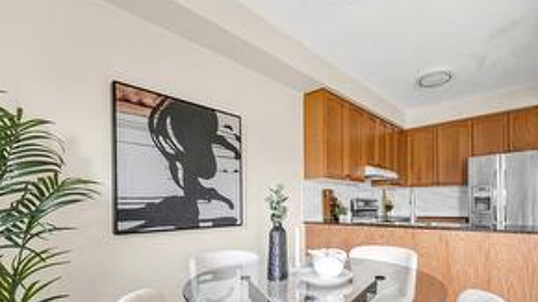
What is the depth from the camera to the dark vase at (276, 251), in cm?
175.7
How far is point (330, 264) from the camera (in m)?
1.674
